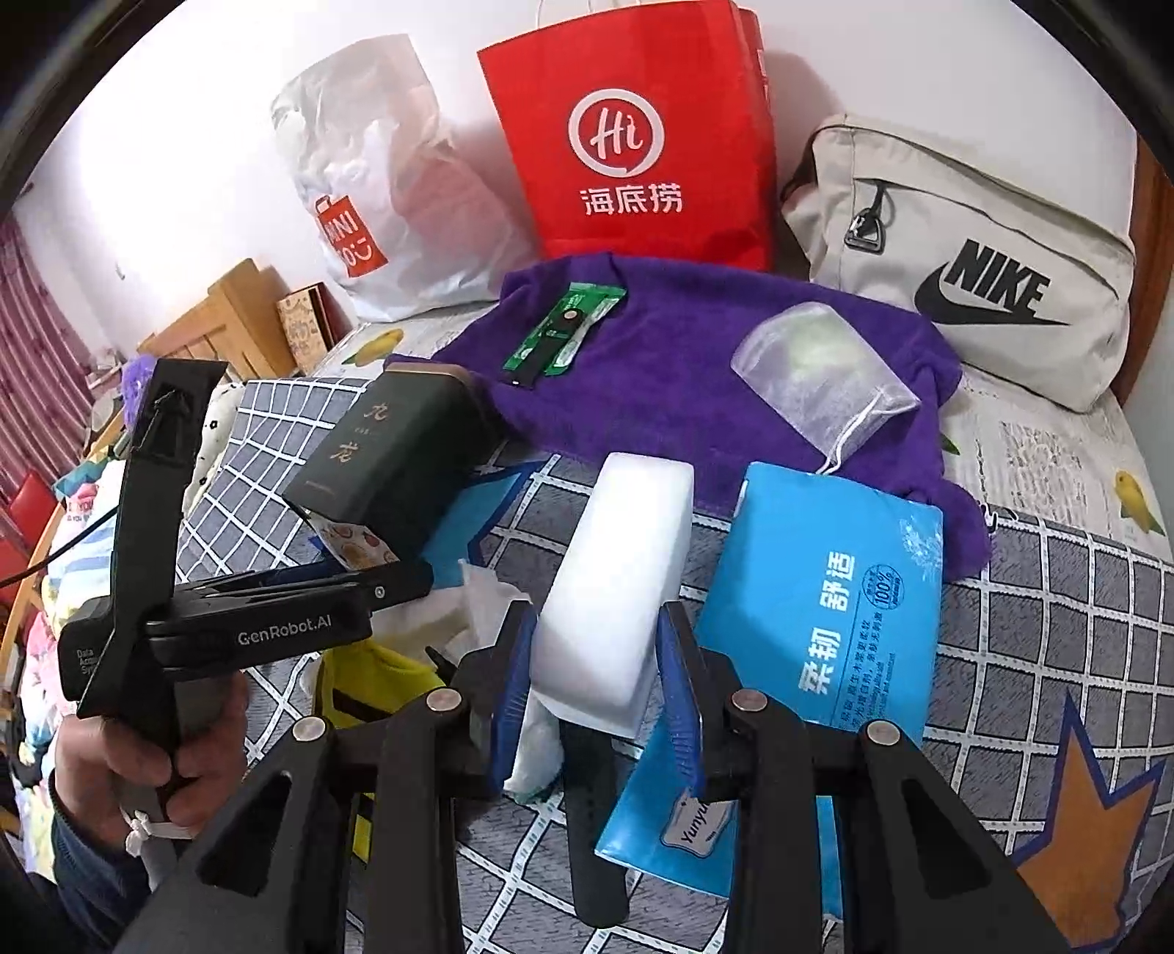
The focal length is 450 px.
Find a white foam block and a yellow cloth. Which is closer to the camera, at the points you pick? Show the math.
White foam block: pixel (593, 657), depth ≈ 10.8 cm
Yellow cloth: pixel (365, 680), depth ≈ 15.4 cm
Depths: 10.8 < 15.4
Answer: white foam block
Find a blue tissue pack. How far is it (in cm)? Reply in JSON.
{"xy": [825, 594], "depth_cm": 13.2}
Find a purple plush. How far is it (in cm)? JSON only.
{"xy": [654, 385], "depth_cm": 29.6}
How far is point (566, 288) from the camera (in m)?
0.392
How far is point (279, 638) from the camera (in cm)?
11.3
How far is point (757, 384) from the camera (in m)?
0.267
